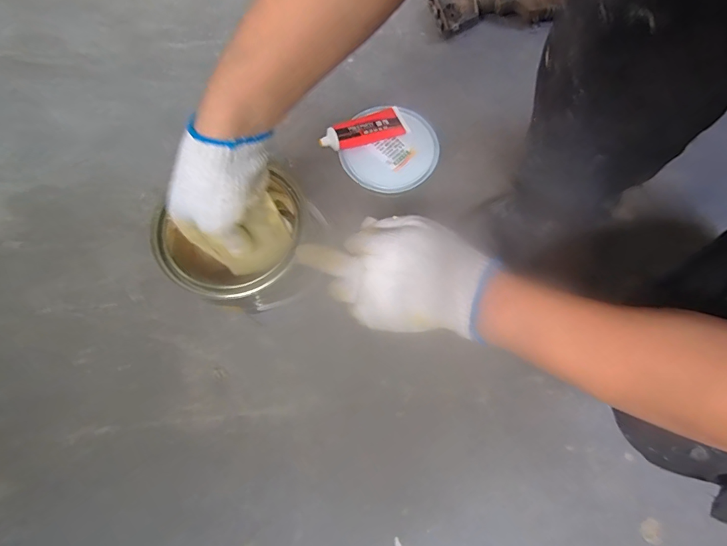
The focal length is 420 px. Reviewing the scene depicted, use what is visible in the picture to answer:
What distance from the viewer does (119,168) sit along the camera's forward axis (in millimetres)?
655

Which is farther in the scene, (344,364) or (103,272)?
(103,272)

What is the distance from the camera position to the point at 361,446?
518mm

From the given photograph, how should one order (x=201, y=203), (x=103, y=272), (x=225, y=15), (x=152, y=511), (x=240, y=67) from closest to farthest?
1. (x=240, y=67)
2. (x=201, y=203)
3. (x=152, y=511)
4. (x=103, y=272)
5. (x=225, y=15)

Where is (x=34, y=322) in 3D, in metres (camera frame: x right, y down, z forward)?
(-0.424, 0.065, 0.591)

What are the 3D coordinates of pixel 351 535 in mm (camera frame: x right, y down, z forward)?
(-11, 302, 483)

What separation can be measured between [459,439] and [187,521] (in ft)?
1.08

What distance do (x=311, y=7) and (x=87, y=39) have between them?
0.66 m

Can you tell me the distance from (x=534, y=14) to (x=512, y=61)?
110 millimetres

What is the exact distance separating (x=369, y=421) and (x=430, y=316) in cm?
24.6

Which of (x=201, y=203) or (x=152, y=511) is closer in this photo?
(x=201, y=203)

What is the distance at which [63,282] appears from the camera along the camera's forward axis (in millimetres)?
603

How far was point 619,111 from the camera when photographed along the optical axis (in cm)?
30.6

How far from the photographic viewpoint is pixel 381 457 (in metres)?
0.51

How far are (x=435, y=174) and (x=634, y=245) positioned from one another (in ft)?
1.12

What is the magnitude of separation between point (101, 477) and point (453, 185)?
577mm

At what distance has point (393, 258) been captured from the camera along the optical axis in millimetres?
335

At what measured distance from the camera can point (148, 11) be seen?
2.463 feet

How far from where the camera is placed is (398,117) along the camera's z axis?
63.6 centimetres

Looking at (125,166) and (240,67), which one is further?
(125,166)

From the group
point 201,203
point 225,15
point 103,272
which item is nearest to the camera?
point 201,203

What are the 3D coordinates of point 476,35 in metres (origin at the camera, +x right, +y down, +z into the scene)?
(0.195, -0.403, 0.693)

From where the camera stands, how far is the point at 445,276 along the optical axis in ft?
1.05
